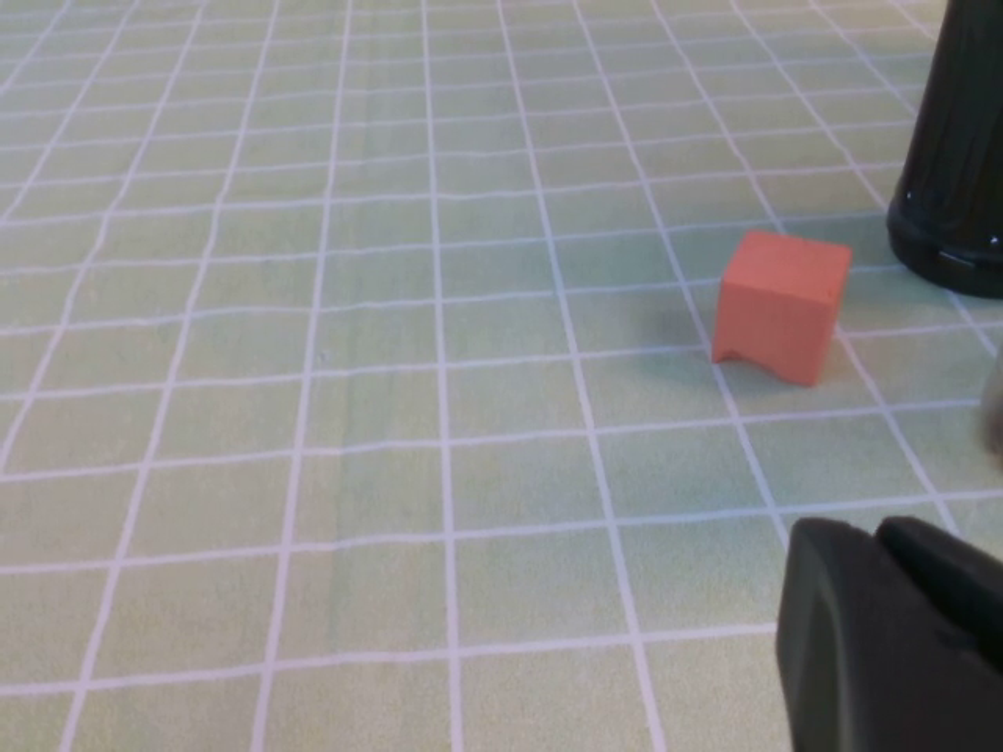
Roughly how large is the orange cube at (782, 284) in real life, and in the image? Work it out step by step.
Actual size ~ 4.6 cm
Edge pixels: (762, 367), (794, 237)
Apparent size = sqrt((794 - 762)**2 + (367 - 237)**2) = 134 px
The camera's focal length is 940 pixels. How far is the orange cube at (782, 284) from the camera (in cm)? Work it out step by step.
Depth = focal length * actual size / apparent size = 940 * 4.6 / 134 = 32.3 cm
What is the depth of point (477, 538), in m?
0.278
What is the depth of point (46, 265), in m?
0.397
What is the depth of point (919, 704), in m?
0.076
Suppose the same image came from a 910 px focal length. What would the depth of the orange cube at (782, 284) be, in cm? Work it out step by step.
Depth = focal length * actual size / apparent size = 910 * 4.6 / 134 = 31.2 cm
